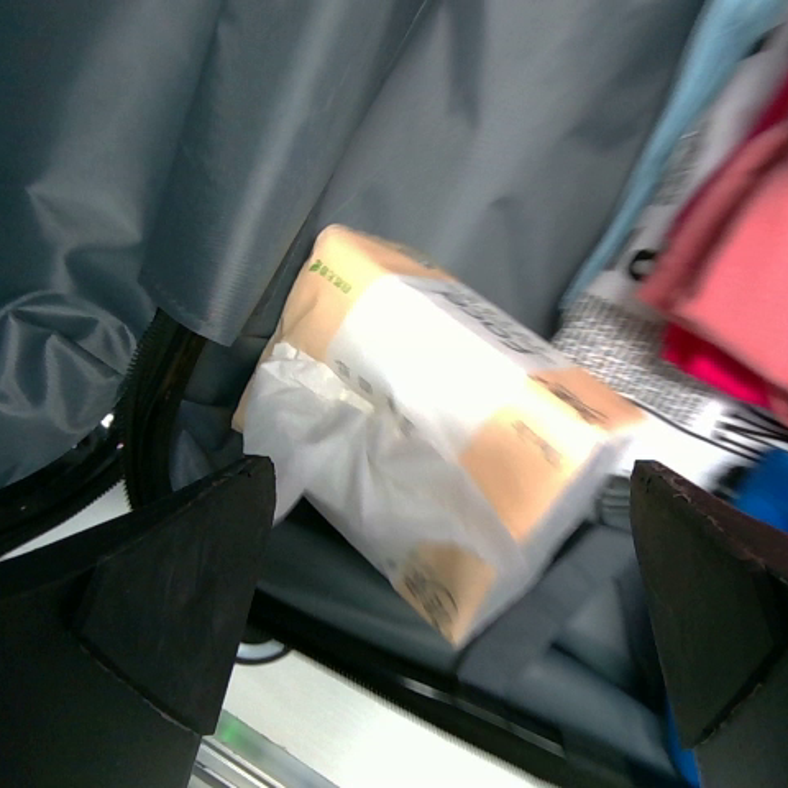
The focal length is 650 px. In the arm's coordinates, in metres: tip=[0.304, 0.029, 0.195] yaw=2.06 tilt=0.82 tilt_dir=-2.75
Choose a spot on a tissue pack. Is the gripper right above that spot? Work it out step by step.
Tissue pack: at (437, 476)
Spot straight below the gripper: (438, 435)
Gap right in the image: about 0.000 m
Gap up in the image: about -0.013 m
Image right, in the arm's axes = (cos(yaw), sin(yaw)) = (cos(2.06), sin(2.06)) = (-0.470, 0.883)
Image up, in the arm's axes = (-sin(yaw), cos(yaw)) = (-0.883, -0.470)
Move = gap right * image right + gap up * image up = 0.000 * (-0.470, 0.883) + (-0.013) * (-0.883, -0.470) = (0.011, 0.006) m
Goal = tip + move = (0.304, 0.029) + (0.011, 0.006) = (0.315, 0.035) m
Distance to move = sqrt(0.011^2 + 0.006^2) = 0.013 m
Lined up (within 0.02 m)? 0.013 < 0.02, so yes
